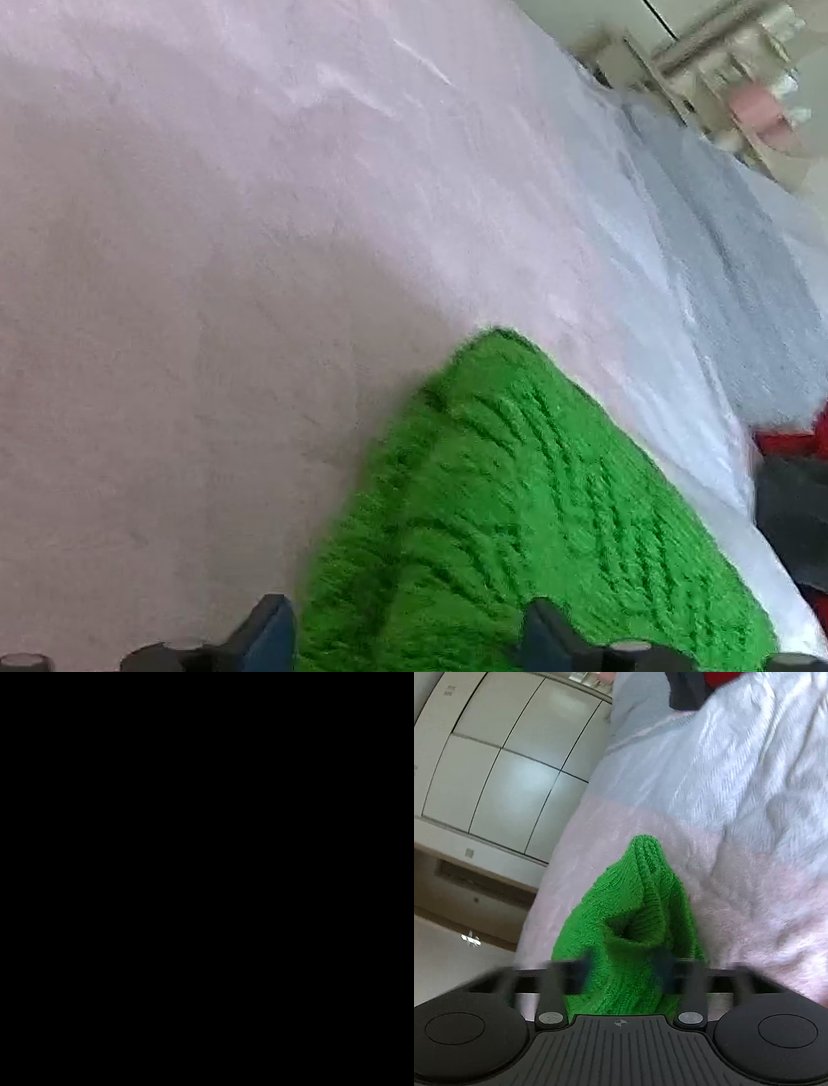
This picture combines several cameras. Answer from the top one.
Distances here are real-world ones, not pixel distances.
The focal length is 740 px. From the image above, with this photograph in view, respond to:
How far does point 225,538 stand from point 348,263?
16.0cm

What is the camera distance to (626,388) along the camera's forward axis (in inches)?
20.44

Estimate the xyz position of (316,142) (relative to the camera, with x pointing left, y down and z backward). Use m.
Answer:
(0.049, -0.099, -0.360)

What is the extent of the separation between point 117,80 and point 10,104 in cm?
6.1

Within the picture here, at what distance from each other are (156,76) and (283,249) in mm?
98

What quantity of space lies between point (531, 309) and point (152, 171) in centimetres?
26.6

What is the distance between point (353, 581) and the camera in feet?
0.612

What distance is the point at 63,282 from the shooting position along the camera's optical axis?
0.193m

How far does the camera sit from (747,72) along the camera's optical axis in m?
1.794

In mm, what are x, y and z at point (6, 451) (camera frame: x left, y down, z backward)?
(96, 24, -150)

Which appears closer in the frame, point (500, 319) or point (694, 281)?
point (500, 319)

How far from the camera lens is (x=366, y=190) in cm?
37.1

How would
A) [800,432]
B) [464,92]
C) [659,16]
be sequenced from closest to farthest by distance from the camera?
1. [464,92]
2. [800,432]
3. [659,16]

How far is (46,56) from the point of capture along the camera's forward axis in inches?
9.45

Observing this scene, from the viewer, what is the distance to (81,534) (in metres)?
0.155

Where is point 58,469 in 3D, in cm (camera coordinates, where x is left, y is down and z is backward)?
(8.6, 3.0, -16.0)

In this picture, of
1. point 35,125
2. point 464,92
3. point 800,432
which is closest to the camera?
point 35,125

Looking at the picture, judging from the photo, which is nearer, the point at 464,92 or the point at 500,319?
the point at 500,319

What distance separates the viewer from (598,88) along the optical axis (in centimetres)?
116.0

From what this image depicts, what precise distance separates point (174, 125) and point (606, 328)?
1.228 feet

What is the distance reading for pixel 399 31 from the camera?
0.554 meters

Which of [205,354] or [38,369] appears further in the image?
[205,354]

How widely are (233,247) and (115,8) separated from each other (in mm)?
141
